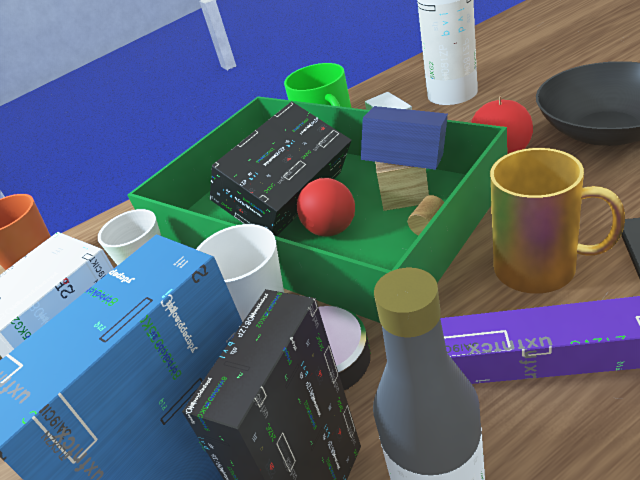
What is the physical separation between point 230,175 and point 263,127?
0.090m

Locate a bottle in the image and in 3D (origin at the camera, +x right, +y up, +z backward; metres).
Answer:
(423,387), at (0.053, -0.075, -0.296)

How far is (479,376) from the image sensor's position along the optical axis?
0.490 meters

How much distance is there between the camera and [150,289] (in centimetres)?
36.2

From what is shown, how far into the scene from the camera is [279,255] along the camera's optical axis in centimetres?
60.4

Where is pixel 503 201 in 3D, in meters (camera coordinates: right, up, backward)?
(0.162, 0.034, -0.514)

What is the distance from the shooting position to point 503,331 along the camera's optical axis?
1.590ft

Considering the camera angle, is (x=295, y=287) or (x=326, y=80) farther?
(x=326, y=80)

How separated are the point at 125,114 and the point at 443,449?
116.00 inches

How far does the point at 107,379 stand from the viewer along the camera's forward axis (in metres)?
0.333

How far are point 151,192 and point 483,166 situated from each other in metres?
0.410

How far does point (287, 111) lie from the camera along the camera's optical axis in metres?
0.741

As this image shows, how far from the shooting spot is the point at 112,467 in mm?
352

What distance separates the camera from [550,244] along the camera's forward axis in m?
0.521

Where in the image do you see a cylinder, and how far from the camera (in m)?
(424, 213), 0.636 m

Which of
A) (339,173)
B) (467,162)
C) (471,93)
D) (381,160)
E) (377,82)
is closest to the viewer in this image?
(381,160)

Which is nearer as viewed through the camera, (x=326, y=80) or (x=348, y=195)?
(x=348, y=195)

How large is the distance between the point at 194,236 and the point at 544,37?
0.697 metres

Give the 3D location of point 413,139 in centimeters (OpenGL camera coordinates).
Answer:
(10.3, 11.1, -64.4)
